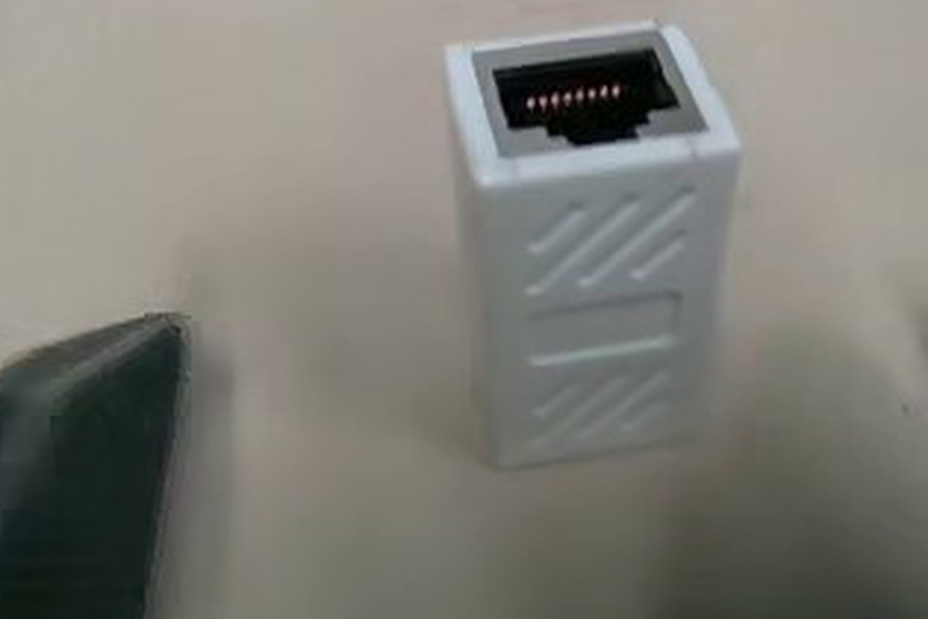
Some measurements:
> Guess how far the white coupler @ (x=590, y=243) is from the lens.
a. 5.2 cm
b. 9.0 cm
b. 9.0 cm
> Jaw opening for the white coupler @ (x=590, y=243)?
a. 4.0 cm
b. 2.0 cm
b. 2.0 cm
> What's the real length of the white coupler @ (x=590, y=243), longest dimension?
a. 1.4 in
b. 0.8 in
a. 1.4 in
